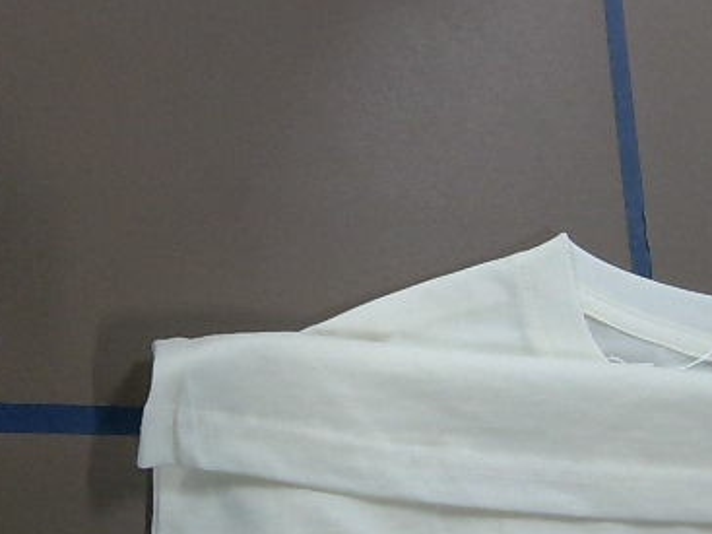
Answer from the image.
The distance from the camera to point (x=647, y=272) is 39.3 centimetres.
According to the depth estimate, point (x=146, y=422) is 31.2 centimetres from the camera.
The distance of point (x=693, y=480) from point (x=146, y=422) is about 21.8 centimetres.
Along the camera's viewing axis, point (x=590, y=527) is 35.8 centimetres out.
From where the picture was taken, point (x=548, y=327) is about 37.1 centimetres away.
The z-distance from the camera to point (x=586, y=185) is 39.6 centimetres.
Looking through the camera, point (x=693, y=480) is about 37.4 centimetres away.
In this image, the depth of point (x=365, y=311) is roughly 35.1 centimetres.
